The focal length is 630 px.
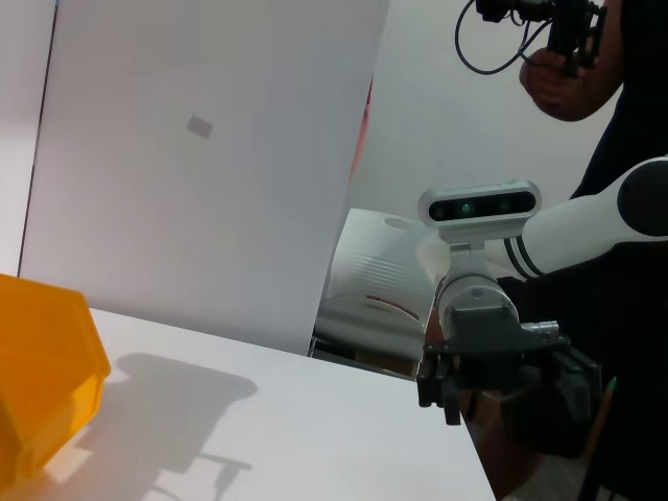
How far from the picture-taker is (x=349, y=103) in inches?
31.73

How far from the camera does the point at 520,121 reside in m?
2.816

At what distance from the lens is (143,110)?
809 millimetres

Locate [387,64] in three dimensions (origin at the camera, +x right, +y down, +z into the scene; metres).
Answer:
(0.263, -0.825, 2.774)

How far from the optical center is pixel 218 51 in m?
0.793

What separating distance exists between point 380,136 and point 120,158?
6.977 ft

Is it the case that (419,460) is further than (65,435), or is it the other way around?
(419,460)

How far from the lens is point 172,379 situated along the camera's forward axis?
687 mm

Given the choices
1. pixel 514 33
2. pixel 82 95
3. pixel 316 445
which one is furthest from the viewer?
pixel 514 33

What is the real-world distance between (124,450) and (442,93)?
98.85 inches

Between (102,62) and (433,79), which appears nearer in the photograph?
(102,62)

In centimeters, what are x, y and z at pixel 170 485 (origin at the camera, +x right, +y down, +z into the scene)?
(-12.3, 18.3, 50.6)

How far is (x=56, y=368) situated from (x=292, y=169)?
1.315ft

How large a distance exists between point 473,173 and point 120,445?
2530 mm

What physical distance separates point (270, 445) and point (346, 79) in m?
0.452

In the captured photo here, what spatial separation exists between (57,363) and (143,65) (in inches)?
16.61

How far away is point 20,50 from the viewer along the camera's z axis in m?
0.727

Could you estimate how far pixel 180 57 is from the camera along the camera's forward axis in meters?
0.795

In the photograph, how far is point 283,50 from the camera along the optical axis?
792mm

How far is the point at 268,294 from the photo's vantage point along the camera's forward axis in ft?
2.826

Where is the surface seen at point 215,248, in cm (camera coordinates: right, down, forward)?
(-14.9, -0.6, 84.7)

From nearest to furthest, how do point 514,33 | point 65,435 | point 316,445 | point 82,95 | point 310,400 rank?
point 65,435
point 316,445
point 310,400
point 82,95
point 514,33
